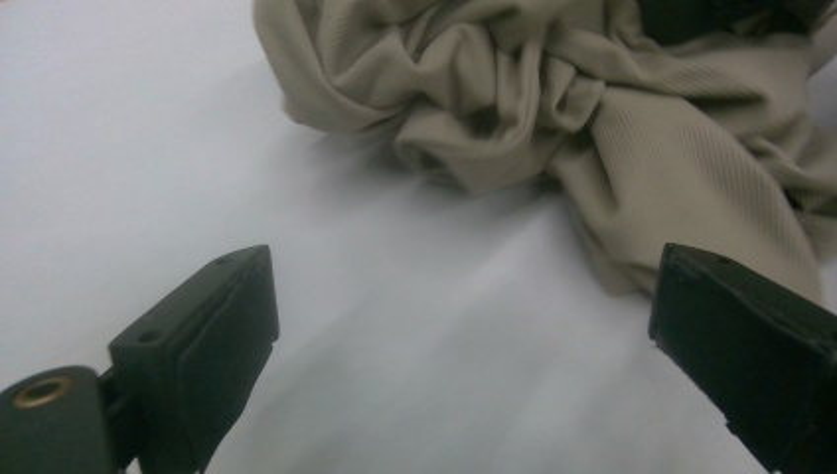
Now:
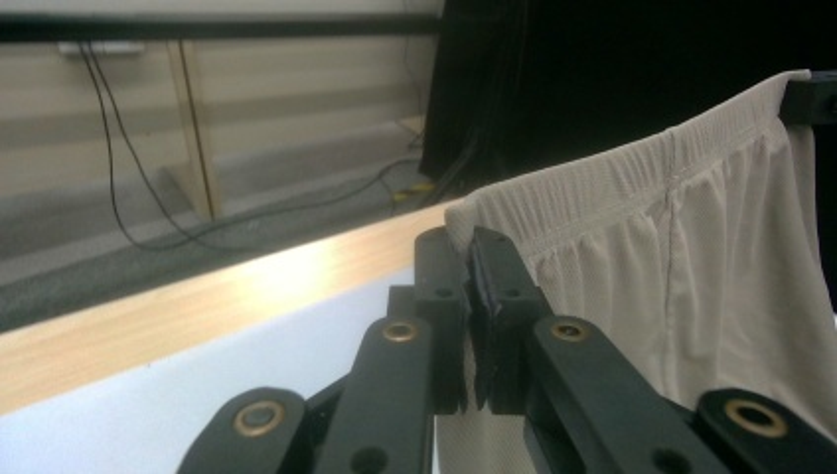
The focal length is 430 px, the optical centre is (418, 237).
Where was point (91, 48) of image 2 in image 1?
out of view
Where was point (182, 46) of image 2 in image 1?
out of view
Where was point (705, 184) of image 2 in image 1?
out of view
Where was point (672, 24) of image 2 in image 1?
out of view
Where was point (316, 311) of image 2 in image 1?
out of view
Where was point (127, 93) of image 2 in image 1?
out of view
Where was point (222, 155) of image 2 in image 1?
out of view
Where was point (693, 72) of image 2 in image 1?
out of view
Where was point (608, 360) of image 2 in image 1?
on the gripper
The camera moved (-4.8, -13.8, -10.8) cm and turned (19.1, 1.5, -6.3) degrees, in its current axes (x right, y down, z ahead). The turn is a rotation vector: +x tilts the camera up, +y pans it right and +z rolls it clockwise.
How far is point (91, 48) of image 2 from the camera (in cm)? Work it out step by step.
Match in image 1: out of view, so can't triangulate
Estimated depth: about 103.5 cm
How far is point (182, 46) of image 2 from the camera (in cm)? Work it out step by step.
Match in image 1: out of view, so can't triangulate
Estimated depth: about 117.2 cm
